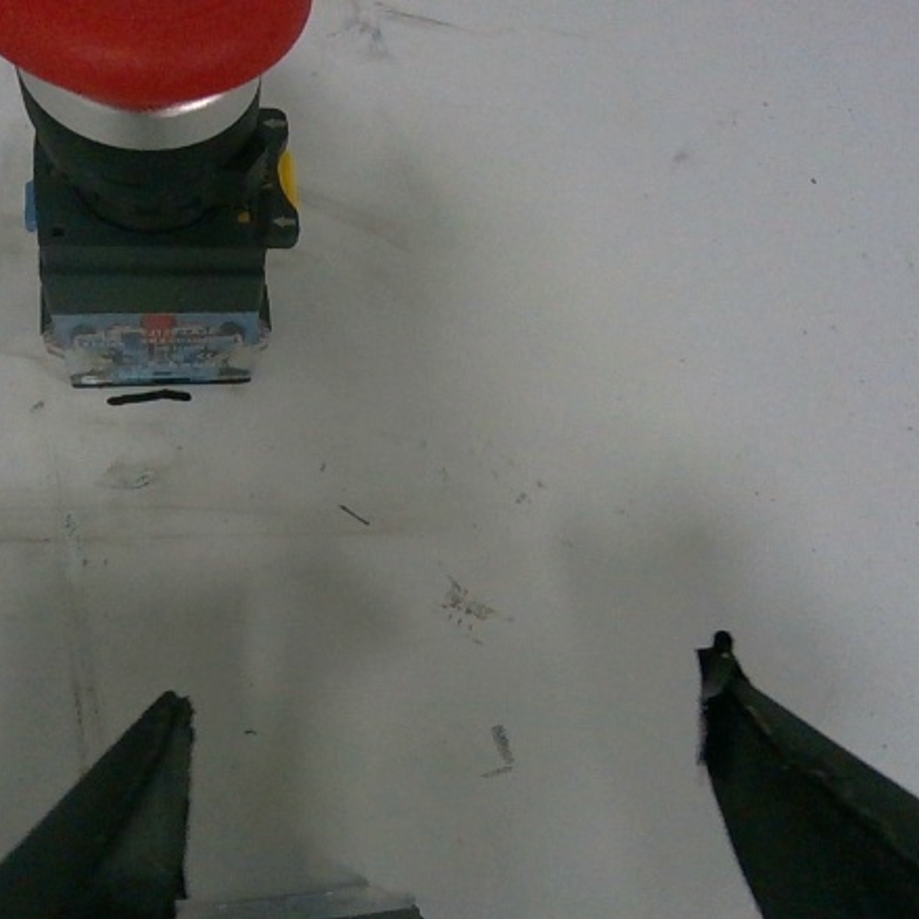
[INFO] the red button near (128,53) ahead of fingertips along the gripper's pointing direction (centimeters): 1.9
[INFO] L/R offset from the fingertips to the red button near (128,53) (centimeters; positive means right): -2.9
[INFO] tool-frame up/down offset to the red button near (128,53) (centimeters; count down as positive): -6.8
